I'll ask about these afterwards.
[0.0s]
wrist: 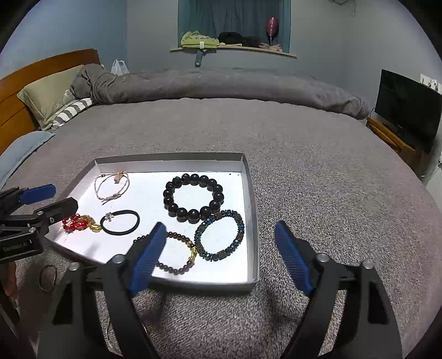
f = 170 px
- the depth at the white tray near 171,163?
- Roughly 0.270 m
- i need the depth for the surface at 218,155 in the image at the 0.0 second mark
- Roughly 0.260 m
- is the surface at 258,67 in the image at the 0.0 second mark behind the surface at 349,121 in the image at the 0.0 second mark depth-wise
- Yes
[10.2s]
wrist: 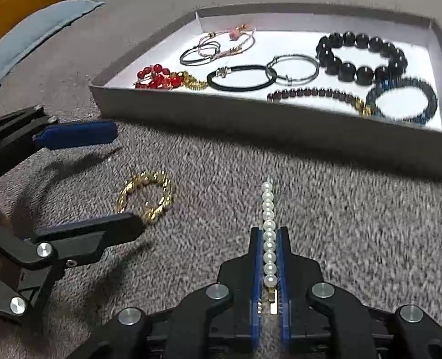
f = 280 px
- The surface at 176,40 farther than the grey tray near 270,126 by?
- Roughly 0.154 m
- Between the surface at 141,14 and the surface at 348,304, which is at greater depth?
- The surface at 141,14
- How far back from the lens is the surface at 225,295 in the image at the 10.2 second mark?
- Roughly 0.079 m
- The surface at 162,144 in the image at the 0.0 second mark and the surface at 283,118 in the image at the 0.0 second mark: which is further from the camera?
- The surface at 283,118 in the image at the 0.0 second mark
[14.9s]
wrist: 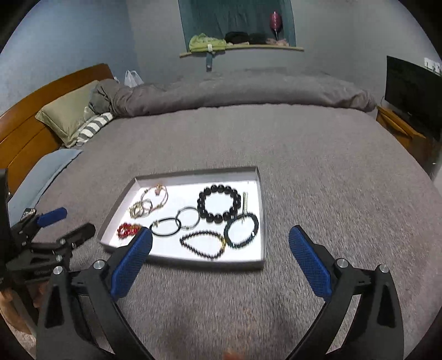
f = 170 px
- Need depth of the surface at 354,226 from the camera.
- Roughly 0.212 m
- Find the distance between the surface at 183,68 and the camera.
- Roughly 1.882 m
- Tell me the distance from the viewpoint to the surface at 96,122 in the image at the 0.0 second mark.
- Roughly 0.551 m
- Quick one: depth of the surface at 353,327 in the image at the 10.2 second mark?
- Roughly 0.060 m
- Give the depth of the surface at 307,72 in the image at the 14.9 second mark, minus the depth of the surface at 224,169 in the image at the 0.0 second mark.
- 0.642 m
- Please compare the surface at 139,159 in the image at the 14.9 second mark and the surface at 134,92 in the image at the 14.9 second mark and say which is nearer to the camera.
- The surface at 139,159 in the image at the 14.9 second mark
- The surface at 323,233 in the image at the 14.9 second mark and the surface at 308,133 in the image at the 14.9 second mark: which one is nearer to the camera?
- The surface at 323,233 in the image at the 14.9 second mark
